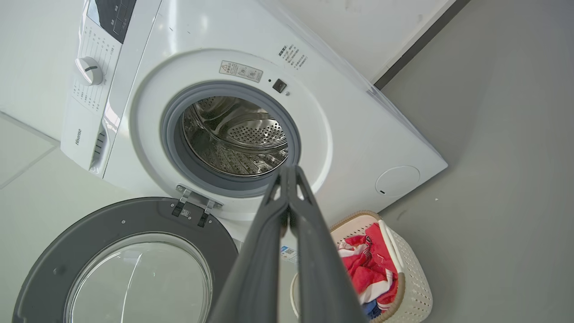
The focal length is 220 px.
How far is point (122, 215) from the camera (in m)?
0.530
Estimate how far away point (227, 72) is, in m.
0.442
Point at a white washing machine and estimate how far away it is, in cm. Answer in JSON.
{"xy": [220, 76], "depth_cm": 44.7}
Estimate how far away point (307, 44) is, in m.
0.388
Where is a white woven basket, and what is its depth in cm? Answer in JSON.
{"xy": [411, 306], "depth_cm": 39.2}
